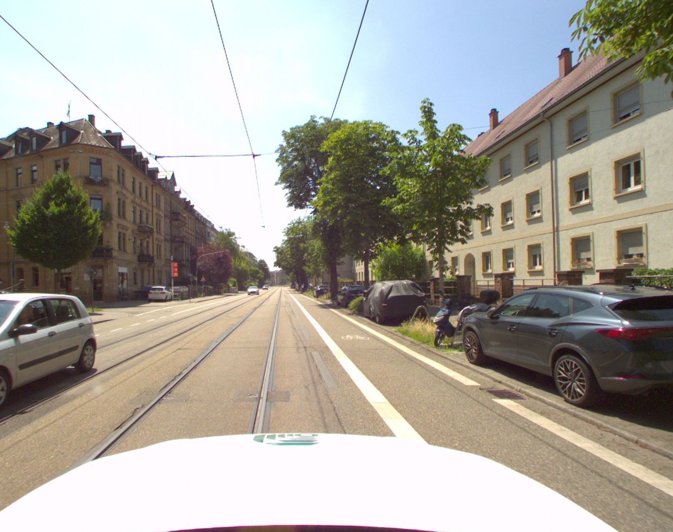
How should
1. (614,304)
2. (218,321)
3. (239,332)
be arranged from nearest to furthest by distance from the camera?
1. (614,304)
2. (239,332)
3. (218,321)

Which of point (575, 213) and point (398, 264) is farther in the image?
point (398, 264)

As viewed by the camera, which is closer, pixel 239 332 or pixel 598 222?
pixel 239 332

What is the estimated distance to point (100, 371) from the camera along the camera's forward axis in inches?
268

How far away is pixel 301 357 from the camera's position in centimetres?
846

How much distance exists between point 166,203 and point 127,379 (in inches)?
2284

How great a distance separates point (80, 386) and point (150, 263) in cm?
4577

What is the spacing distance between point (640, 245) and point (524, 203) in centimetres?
815

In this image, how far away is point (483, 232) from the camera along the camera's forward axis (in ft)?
102

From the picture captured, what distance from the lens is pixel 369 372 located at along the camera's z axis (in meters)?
7.16

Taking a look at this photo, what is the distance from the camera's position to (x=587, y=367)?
545 centimetres

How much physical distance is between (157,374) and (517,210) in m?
25.2

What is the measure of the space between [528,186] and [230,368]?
23.7m

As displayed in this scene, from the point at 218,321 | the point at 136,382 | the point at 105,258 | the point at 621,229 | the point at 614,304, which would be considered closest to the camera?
the point at 614,304

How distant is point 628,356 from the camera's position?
5.10 metres

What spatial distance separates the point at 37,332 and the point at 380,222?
17.1m

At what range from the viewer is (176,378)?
6420 millimetres

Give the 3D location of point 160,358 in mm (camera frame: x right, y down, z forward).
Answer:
(-3804, 1956, 8069)

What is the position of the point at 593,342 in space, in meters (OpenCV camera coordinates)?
(3.04, 0.93, 5.33)

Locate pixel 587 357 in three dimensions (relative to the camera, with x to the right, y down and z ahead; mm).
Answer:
(3028, 1139, 5433)

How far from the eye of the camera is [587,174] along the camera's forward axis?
21425mm

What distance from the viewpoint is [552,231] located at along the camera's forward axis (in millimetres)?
23711
